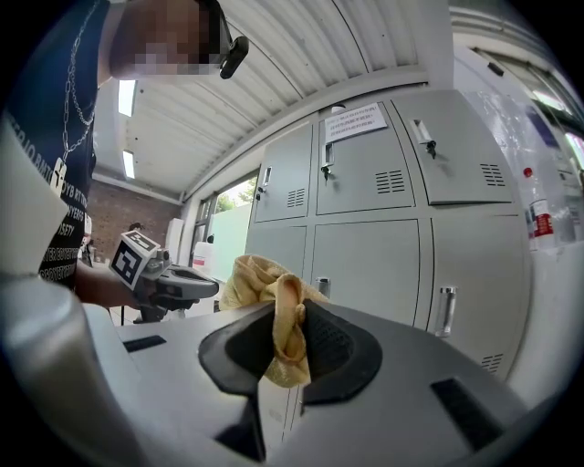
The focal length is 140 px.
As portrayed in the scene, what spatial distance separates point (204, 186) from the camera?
2.848 meters

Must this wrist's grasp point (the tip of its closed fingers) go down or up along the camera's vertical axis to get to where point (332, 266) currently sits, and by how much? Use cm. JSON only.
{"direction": "down", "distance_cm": 3.8}

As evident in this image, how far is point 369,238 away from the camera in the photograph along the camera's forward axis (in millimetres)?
307

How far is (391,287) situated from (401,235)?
4.65 inches

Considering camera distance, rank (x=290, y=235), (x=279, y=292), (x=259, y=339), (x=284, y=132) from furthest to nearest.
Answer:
(x=284, y=132) → (x=290, y=235) → (x=279, y=292) → (x=259, y=339)

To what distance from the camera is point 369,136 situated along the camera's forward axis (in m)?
0.350

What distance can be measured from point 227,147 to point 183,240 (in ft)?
9.046

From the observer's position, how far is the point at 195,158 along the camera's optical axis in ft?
7.349

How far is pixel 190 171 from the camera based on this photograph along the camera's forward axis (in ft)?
8.872

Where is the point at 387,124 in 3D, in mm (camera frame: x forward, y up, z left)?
(317, 340, -298)

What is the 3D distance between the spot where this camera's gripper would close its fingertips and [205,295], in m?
0.192

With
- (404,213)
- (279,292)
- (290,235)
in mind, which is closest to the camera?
(279,292)

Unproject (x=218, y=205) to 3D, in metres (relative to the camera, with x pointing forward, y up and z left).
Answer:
(2.913, 0.606, 1.707)

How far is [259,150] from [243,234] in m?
1.240

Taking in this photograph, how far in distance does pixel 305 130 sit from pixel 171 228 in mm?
4202

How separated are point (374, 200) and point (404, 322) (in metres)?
0.295

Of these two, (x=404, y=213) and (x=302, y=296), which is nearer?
(x=302, y=296)

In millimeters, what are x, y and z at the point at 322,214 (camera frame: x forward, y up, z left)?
(399, 51, -88)

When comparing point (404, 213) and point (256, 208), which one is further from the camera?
point (256, 208)

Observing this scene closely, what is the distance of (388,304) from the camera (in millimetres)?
247

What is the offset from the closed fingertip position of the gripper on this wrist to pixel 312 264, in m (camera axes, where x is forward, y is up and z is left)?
(0.274, -0.040, -0.063)

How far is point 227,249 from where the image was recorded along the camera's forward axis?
2.250 metres

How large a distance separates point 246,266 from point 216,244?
2849 millimetres

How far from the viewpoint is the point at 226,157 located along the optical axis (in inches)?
78.92

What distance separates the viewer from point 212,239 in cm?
264.9

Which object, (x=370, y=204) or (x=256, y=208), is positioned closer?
(x=370, y=204)

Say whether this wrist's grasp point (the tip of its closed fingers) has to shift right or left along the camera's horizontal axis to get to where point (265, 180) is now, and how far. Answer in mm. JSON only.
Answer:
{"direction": "left", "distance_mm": 121}
